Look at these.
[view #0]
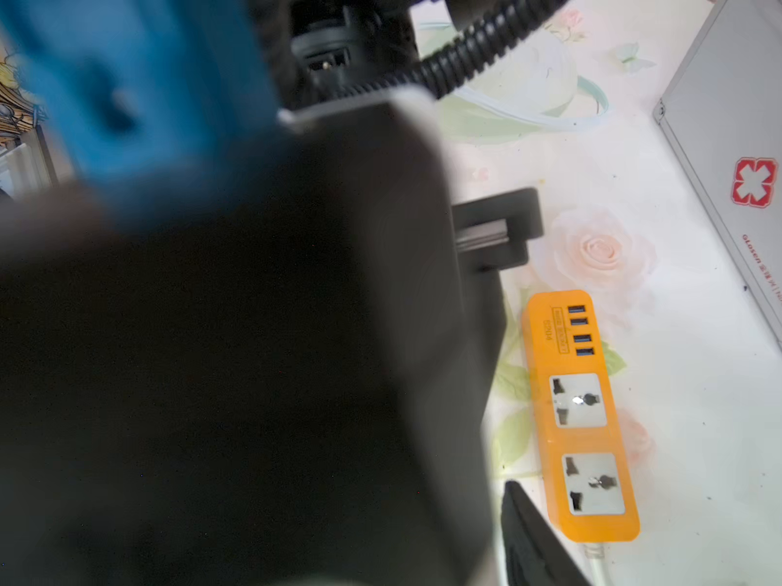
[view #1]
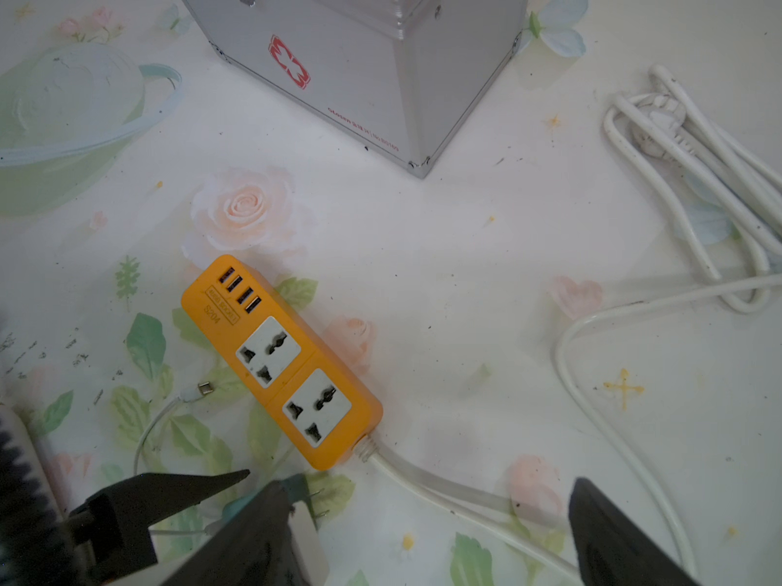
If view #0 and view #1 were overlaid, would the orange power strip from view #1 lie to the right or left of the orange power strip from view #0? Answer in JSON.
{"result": "left"}

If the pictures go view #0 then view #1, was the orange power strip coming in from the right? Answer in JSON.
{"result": "yes"}

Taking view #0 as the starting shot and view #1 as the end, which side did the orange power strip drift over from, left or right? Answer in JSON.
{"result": "right"}

